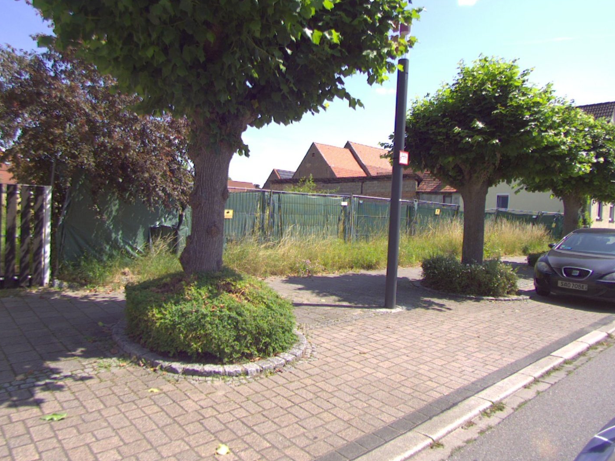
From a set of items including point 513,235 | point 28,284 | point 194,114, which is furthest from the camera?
point 513,235

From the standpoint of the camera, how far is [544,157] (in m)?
9.28

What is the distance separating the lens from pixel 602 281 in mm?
8496

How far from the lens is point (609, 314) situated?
802cm

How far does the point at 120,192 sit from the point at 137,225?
0.81 m

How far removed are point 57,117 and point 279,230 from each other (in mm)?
6305

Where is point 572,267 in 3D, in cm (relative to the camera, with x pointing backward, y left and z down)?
(-1041, -590, 79)

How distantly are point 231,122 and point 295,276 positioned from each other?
16.5 feet

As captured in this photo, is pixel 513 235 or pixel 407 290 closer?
pixel 407 290

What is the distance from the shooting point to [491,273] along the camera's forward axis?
348 inches

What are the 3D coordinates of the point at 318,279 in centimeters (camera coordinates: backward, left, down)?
(-919, -22, 99)

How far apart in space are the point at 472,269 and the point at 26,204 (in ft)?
26.0

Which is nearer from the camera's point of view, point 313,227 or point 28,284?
point 28,284

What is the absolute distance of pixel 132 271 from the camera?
7463 millimetres

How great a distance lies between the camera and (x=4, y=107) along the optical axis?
6.38 m

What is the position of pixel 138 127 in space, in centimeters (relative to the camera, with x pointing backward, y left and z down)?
(-722, 294, -172)

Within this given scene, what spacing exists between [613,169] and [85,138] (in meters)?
13.8

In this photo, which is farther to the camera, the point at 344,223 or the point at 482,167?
the point at 344,223

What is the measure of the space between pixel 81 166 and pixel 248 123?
12.0 feet

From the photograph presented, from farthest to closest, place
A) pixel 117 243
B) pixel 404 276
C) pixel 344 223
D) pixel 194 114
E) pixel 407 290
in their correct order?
pixel 344 223 → pixel 404 276 → pixel 407 290 → pixel 117 243 → pixel 194 114

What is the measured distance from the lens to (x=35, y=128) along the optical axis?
6.44 metres

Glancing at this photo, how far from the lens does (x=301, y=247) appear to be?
34.7 ft

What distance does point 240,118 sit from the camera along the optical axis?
4.93 metres
